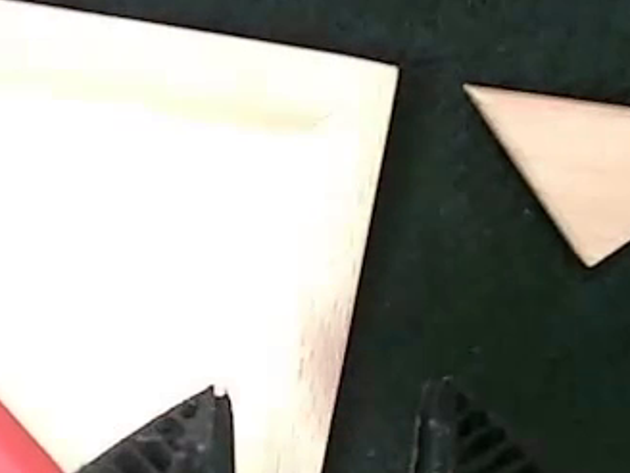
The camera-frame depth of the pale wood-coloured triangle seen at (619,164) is 135 mm.
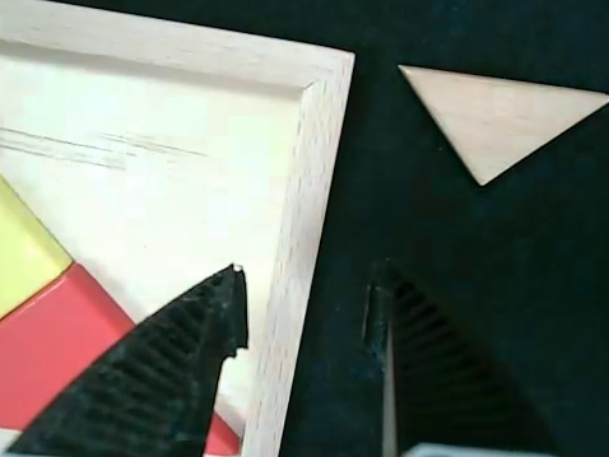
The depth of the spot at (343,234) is 148 mm.
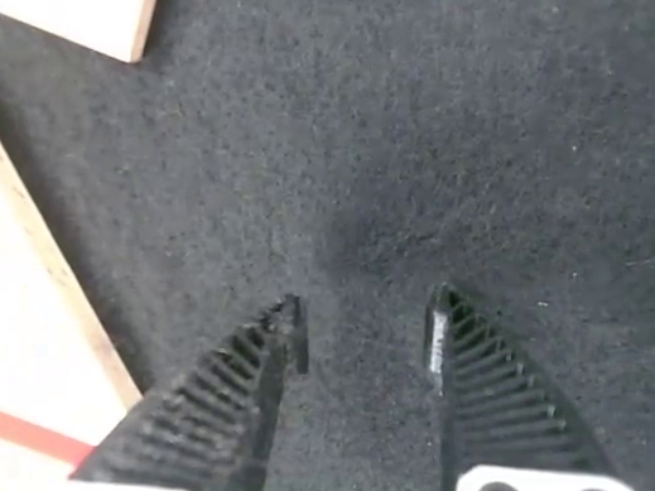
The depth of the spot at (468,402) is 92 mm.
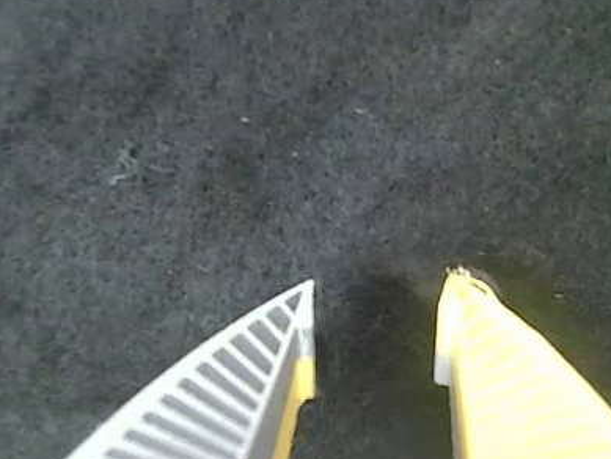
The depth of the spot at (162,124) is 132 mm.
